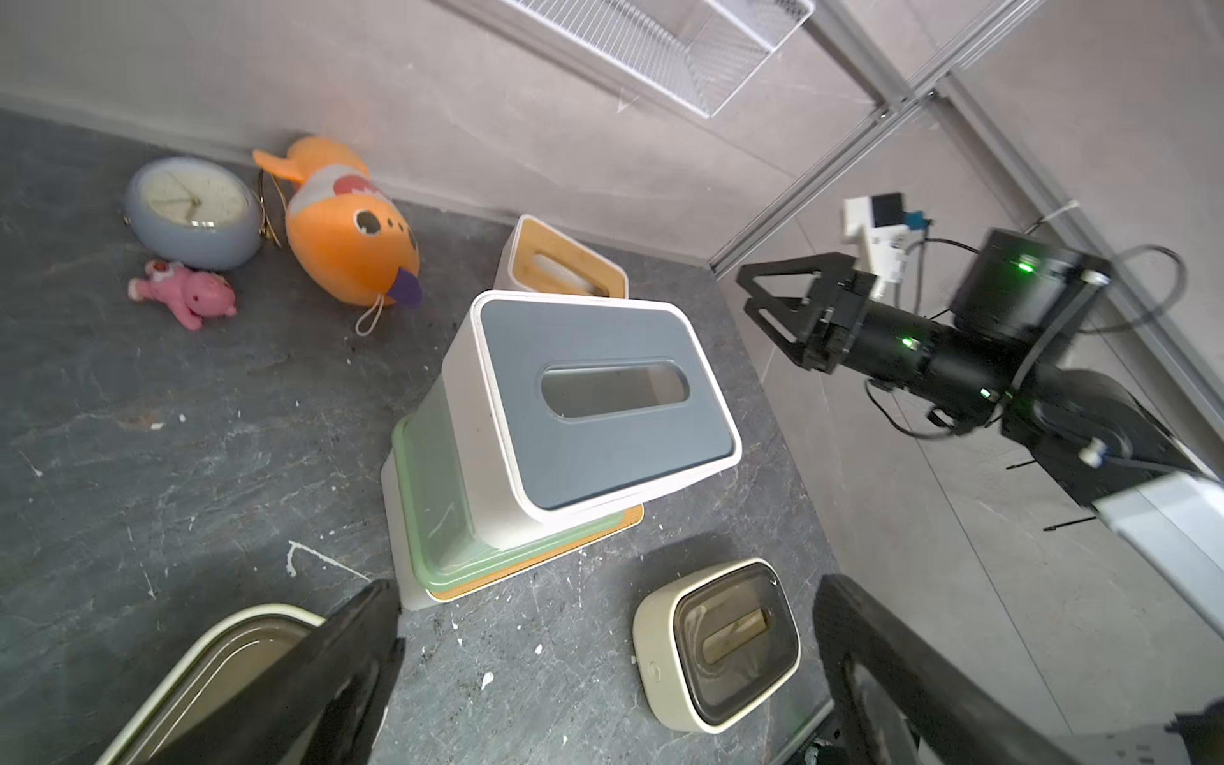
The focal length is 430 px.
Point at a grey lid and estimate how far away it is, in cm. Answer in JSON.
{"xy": [584, 359], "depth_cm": 25.7}
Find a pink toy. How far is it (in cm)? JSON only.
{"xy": [197, 293], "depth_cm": 34.9}
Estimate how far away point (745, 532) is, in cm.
63.8
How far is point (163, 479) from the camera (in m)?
0.312
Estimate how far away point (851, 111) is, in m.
0.719
